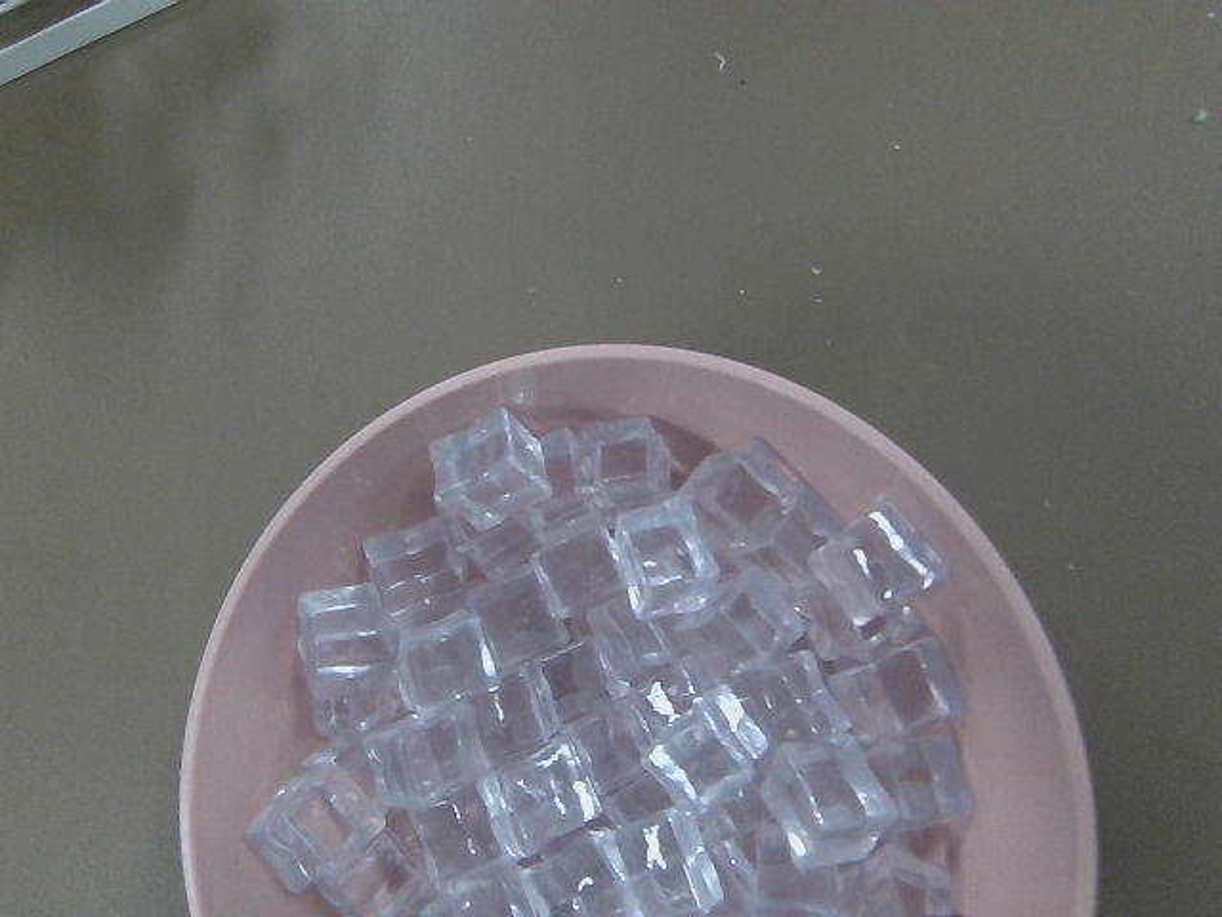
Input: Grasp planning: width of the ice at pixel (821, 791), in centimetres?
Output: About 2.5 cm
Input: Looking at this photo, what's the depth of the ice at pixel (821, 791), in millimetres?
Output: About 214 mm
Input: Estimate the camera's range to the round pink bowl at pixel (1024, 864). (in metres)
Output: About 0.189 m
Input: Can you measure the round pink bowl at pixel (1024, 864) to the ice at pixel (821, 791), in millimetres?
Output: About 45 mm
